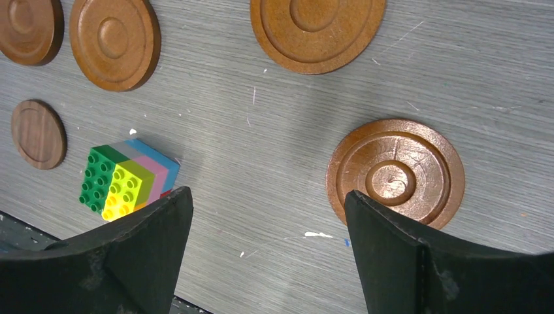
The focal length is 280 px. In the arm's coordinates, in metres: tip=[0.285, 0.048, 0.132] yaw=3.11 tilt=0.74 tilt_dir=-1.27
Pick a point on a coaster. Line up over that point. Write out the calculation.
Coaster: pixel (396, 171)
Going straight down, the gripper lands at: (307, 157)
Offset right in the picture ≈ 0.077 m
Offset up in the picture ≈ -0.008 m
Picture right, in the arm's axes = (cos(yaw), sin(yaw)) = (cos(3.11), sin(3.11)) = (-1.000, 0.032)
Picture up, in the arm's axes = (-sin(yaw), cos(yaw)) = (-0.032, -1.000)
Move = offset right × picture right + offset up × picture up = 0.077 × (-1.000, 0.032) + (-0.008) × (-0.032, -1.000) = (-0.077, 0.010) m
Goal = tip + move = (0.285, 0.048) + (-0.077, 0.010) = (0.208, 0.058) m
Distance to move = √((-0.077)² + 0.010²) = 0.078 m
Lined up already (within 0.02 m)? 0.078 ≥ 0.02, so no
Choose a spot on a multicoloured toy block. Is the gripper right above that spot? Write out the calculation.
Multicoloured toy block: pixel (127, 175)
Going straight down, the gripper lands at: (307, 157)
Offset right in the picture ≈ -0.159 m
Offset up in the picture ≈ -0.016 m
Picture right, in the arm's axes = (cos(yaw), sin(yaw)) = (cos(3.11), sin(3.11)) = (-1.000, 0.032)
Picture up, in the arm's axes = (-sin(yaw), cos(yaw)) = (-0.032, -1.000)
Move = offset right × picture right + offset up × picture up = -0.159 × (-1.000, 0.032) + (-0.016) × (-0.032, -1.000) = (0.160, 0.011) m
Goal = tip + move = (0.285, 0.048) + (0.160, 0.011) = (0.445, 0.059) m
Distance to move = √(0.160² + 0.011²) = 0.160 m
Lined up (within 0.02 m)? 0.160 ≥ 0.02, so no
